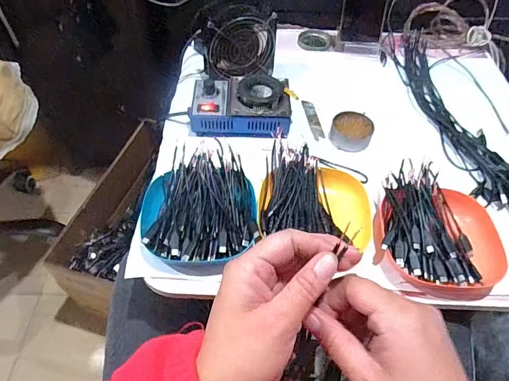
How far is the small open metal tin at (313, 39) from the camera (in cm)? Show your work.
Opposite edges: (297, 39), (333, 42)
True span: about 7.3 cm
Apparent span = sqrt((333 - 297)^2 + (42 - 39)^2) = 36 px
Focal length: about 380 px
Distance = focal length * true span / apparent span = 380 * 7.3 / 36 = 77.1 cm
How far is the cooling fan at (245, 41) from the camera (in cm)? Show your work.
Opposite edges: (241, 4), (241, 76)
True span: about 12.2 cm
Apparent span = 76 - 4 = 72 px
Distance = focal length * true span / apparent span = 380 * 12.2 / 72 = 64.4 cm
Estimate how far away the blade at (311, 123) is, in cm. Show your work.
Opposite edges: (304, 100), (318, 140)
True span: about 7.0 cm
Apparent span = sqrt((318 - 304)^2 + (140 - 100)^2) = 42 px
Distance = focal length * true span / apparent span = 380 * 7.0 / 42 = 63.3 cm
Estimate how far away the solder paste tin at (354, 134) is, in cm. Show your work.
Opposite edges: (329, 131), (374, 131)
True span: about 6.9 cm
Apparent span = 374 - 329 = 45 px
Distance = focal length * true span / apparent span = 380 * 6.9 / 45 = 58.3 cm
